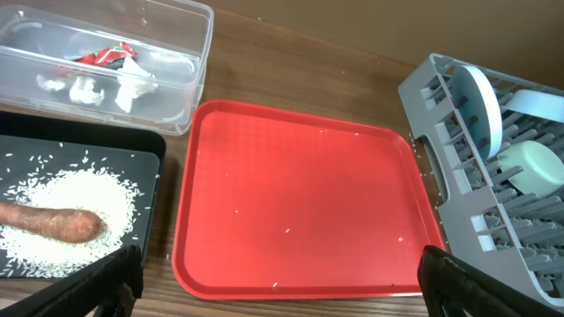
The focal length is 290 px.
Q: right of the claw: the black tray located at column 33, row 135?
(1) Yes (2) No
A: (2) No
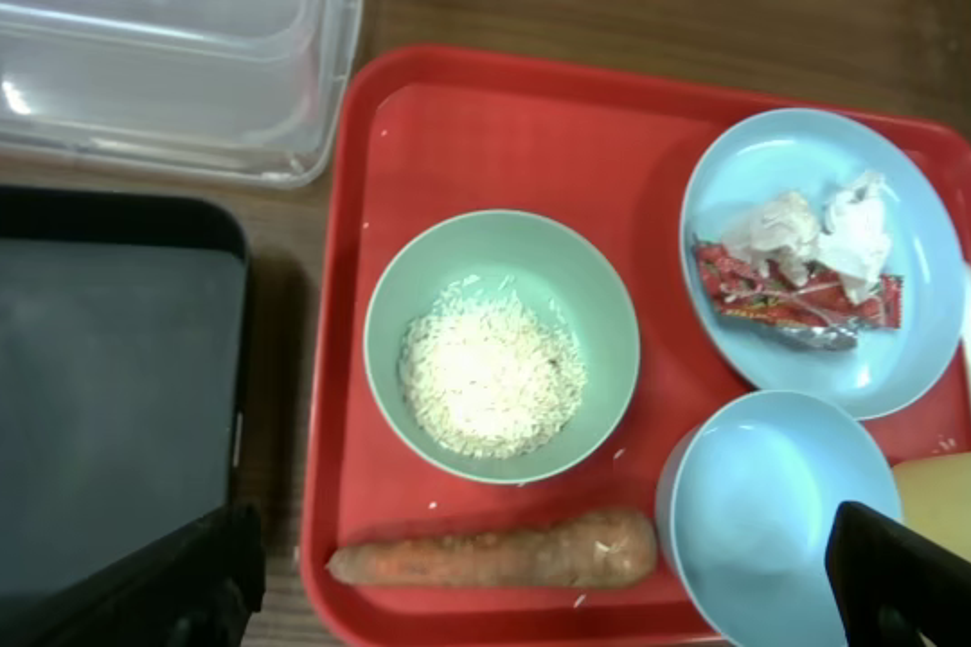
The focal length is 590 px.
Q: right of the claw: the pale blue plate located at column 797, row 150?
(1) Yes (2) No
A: (1) Yes
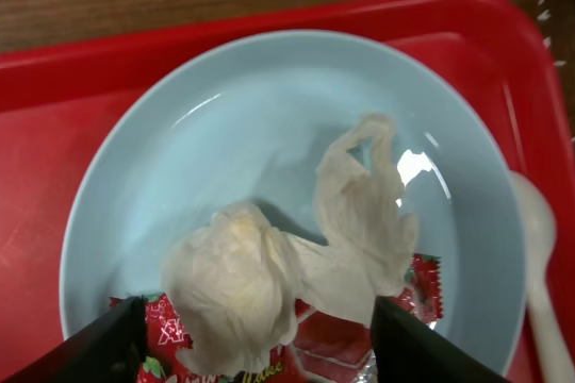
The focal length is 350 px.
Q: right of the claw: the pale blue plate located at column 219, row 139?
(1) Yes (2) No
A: (2) No
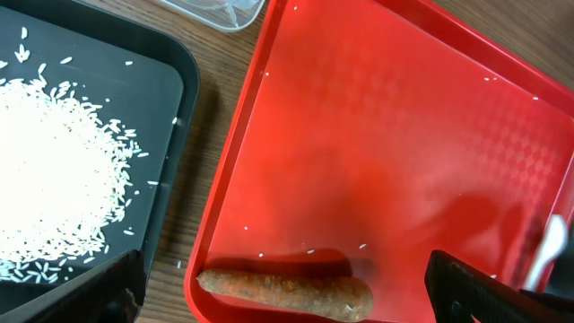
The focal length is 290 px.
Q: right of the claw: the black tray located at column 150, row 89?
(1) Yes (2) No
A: (2) No
